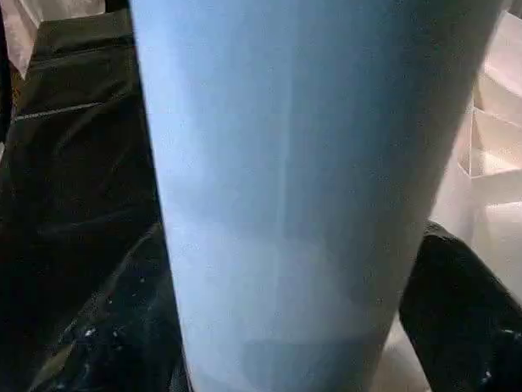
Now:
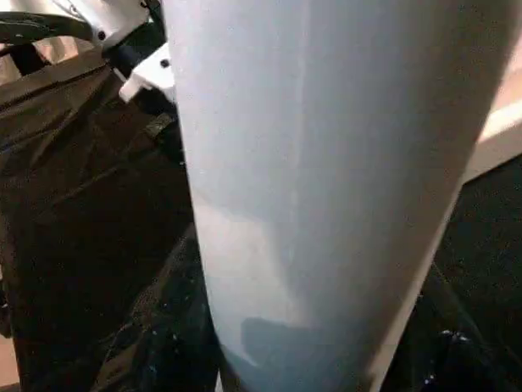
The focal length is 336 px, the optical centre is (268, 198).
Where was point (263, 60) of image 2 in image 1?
out of view
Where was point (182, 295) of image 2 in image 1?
on the gripper
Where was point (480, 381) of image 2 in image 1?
out of view
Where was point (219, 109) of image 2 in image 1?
moved
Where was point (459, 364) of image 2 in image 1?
on the gripper
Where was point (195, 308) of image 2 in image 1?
on the gripper
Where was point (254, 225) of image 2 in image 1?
moved
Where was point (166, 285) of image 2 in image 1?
on the gripper
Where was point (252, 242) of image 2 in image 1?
moved
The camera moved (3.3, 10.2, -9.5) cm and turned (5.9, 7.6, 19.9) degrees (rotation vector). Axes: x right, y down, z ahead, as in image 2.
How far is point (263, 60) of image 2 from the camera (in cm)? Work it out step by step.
In image 1: out of view, so can't triangulate
Depth by eye ≈ 4.1 cm
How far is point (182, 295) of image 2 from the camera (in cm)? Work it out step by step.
In image 1: it moves with the camera, so can't triangulate
Depth by eye ≈ 6.8 cm
